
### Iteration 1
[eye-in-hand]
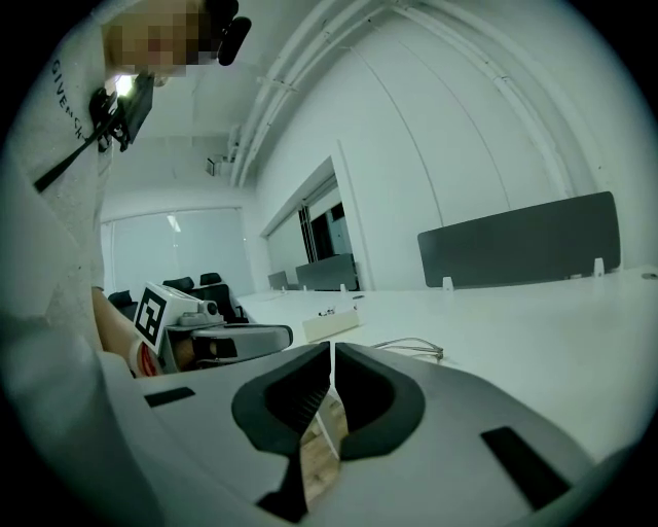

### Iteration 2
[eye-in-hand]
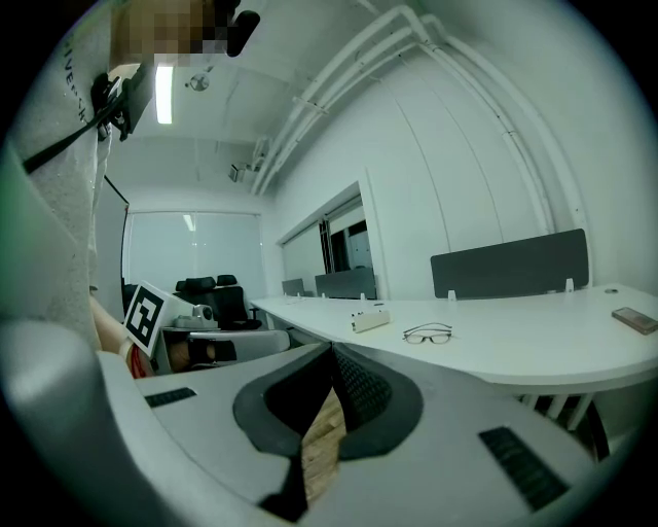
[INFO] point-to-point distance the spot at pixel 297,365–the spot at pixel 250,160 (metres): 3.979
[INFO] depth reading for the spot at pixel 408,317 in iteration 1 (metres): 0.435
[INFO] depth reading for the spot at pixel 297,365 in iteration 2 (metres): 0.075
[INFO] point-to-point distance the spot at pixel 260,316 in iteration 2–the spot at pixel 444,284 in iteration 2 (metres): 2.507
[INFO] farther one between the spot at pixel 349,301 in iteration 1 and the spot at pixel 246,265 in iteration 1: spot at pixel 246,265 in iteration 1
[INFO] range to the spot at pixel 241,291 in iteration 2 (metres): 2.373
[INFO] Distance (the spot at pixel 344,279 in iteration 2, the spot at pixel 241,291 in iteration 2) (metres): 1.924
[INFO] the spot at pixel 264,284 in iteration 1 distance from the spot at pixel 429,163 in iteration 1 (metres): 2.784
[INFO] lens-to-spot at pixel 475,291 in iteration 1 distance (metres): 0.448
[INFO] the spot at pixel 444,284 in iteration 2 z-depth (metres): 0.739
